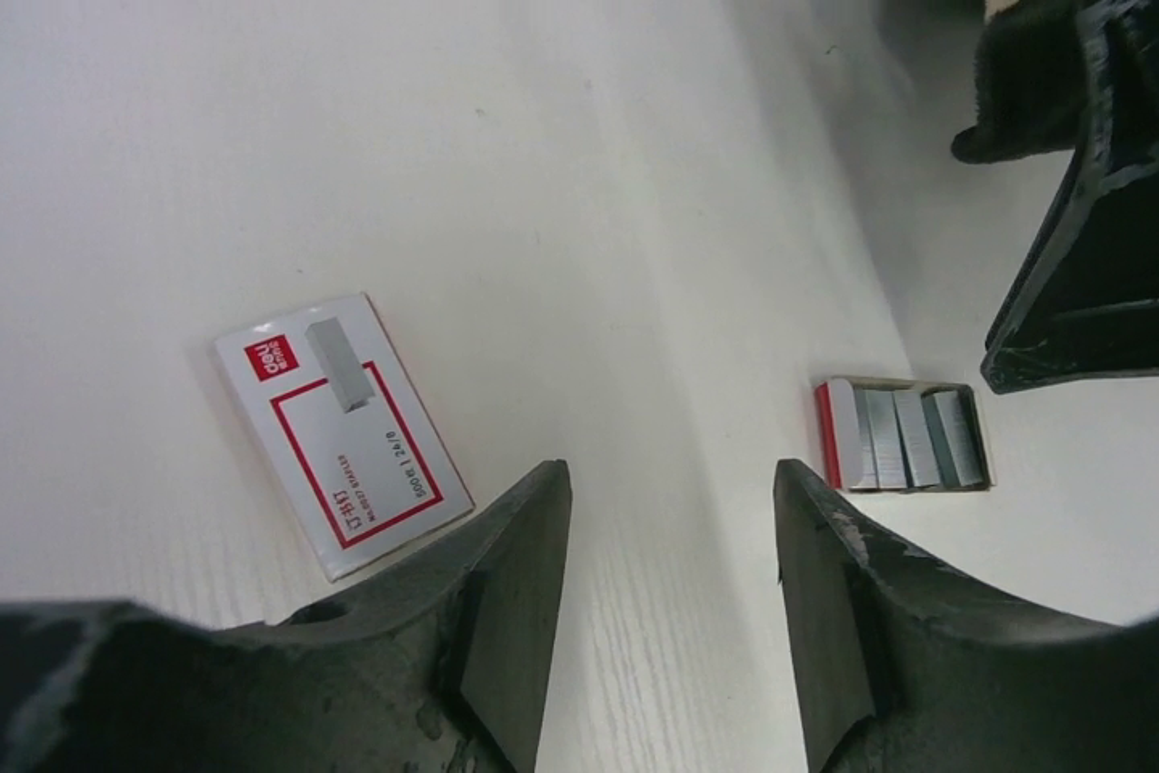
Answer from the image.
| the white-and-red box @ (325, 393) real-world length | 0.067 metres |
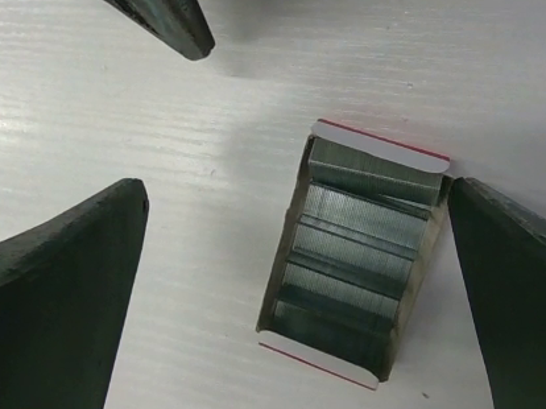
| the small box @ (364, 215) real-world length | 0.073 metres |
